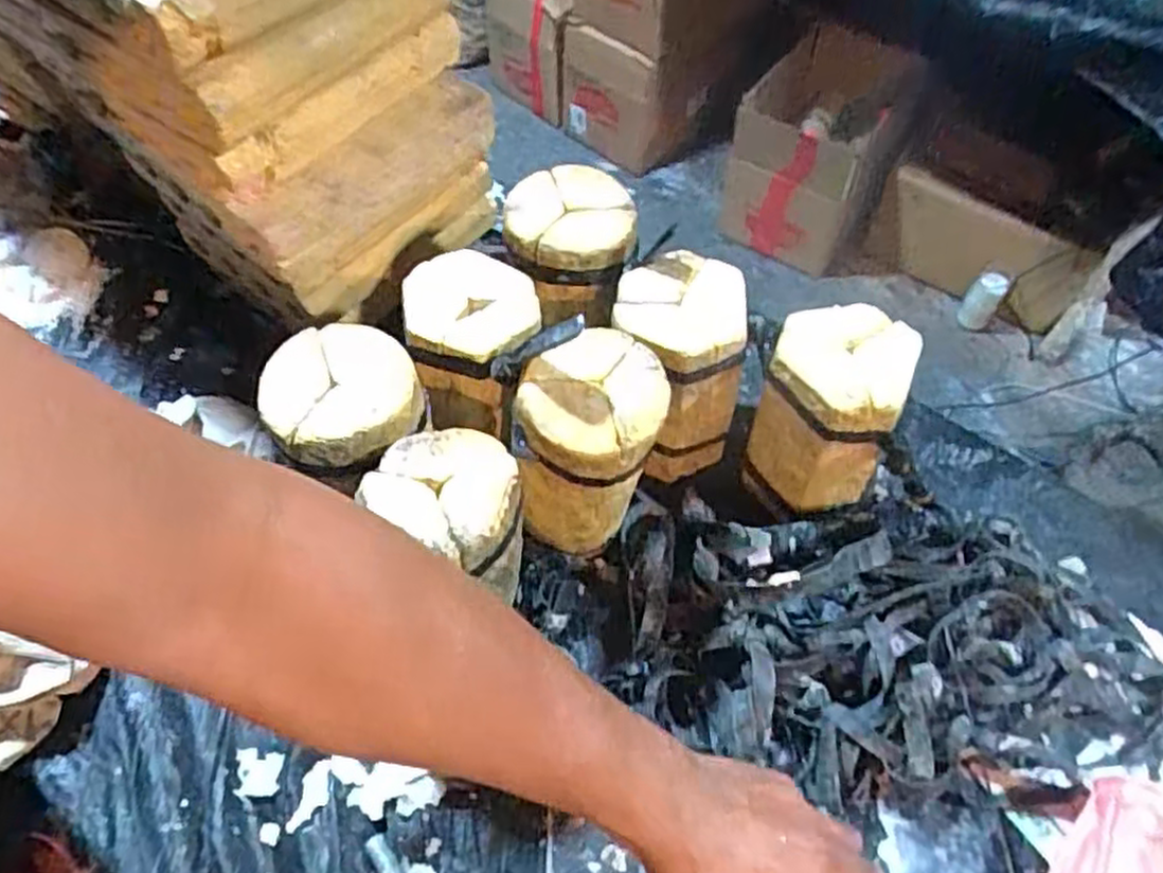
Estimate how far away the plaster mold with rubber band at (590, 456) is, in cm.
52.6
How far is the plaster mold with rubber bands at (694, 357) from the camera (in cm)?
57.3
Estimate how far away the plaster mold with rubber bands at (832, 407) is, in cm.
54.6
